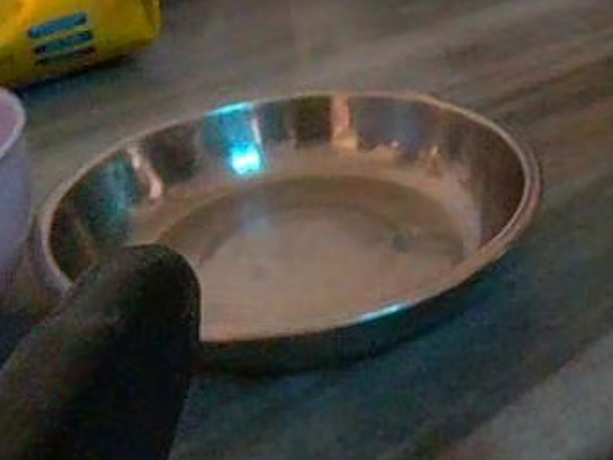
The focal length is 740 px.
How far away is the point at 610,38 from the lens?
15.93 inches

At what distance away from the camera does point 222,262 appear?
0.820 ft

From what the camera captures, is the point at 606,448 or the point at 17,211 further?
the point at 17,211

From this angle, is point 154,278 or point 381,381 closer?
point 154,278

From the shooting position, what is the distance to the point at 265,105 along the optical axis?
29.1cm

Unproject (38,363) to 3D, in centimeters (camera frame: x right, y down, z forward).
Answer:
(-2.5, 1.3, 7.2)

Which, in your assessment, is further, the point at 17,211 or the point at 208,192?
the point at 208,192

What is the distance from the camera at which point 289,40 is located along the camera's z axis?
46.8 centimetres

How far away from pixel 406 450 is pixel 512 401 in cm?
3.1

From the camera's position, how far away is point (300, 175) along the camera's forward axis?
285 mm

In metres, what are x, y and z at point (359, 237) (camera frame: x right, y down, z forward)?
(0.019, 0.003, 0.253)

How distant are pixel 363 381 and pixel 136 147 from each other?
128 millimetres

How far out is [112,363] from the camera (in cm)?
7.5

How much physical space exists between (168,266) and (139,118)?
297mm

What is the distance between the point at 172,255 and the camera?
0.325 feet

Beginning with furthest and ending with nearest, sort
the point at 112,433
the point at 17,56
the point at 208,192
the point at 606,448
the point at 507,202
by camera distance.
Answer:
the point at 17,56 > the point at 208,192 > the point at 507,202 > the point at 606,448 > the point at 112,433

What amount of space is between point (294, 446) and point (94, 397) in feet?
0.382

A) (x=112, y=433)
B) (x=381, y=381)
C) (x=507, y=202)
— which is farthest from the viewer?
(x=507, y=202)

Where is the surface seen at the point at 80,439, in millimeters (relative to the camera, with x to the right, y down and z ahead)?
(-20, 19, 67)

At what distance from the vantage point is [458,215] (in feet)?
0.818

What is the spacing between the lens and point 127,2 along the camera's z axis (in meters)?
0.429

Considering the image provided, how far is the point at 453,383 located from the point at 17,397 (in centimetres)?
14.0

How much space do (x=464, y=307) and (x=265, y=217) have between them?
3.38 inches
